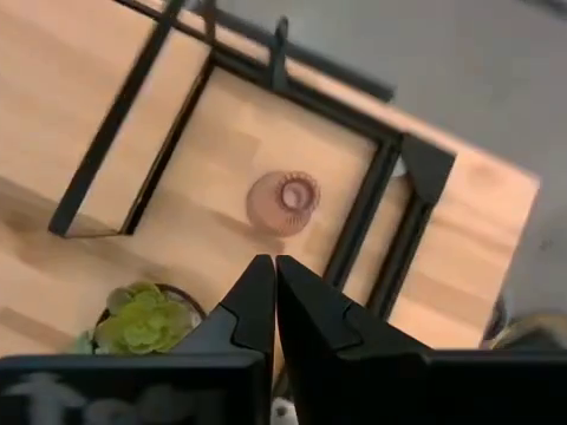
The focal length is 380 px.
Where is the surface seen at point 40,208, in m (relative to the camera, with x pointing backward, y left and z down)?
(-0.361, 0.243, -0.004)

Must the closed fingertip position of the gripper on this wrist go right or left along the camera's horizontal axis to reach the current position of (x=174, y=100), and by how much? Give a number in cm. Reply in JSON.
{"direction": "left", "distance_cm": 10.1}

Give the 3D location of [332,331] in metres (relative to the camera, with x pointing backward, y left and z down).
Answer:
(-0.067, -0.008, 0.020)

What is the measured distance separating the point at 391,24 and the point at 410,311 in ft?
4.118

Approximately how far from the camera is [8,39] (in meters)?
0.331

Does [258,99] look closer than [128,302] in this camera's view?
No

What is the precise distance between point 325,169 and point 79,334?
0.981 feet

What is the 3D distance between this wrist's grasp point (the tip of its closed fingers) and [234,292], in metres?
0.031

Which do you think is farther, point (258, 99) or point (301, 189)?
point (258, 99)

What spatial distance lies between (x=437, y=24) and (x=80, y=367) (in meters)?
1.635

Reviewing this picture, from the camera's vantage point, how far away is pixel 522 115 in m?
1.422

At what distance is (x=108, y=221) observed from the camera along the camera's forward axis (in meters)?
0.329

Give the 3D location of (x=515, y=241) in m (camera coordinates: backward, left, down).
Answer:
(-0.448, -0.253, 0.032)

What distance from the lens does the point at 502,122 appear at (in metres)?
1.408

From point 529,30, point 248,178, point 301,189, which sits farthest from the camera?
point 529,30

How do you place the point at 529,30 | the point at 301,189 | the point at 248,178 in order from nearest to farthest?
the point at 301,189 → the point at 248,178 → the point at 529,30

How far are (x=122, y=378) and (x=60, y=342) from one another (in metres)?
0.398

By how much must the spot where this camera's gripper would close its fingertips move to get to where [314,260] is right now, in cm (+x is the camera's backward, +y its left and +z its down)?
(-29.5, -3.2, 3.1)

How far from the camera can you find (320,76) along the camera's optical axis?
1.371ft

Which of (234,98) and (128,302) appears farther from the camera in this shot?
(234,98)

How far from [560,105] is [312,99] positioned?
1424 millimetres

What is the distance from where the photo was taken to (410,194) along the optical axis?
427mm

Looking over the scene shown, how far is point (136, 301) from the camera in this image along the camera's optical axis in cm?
33.5

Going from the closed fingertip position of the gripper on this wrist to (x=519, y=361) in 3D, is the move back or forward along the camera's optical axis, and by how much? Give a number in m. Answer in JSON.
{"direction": "back", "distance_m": 0.072}

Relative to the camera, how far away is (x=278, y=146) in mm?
408

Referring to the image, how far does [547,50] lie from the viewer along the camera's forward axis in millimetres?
1466

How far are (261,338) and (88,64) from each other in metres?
0.366
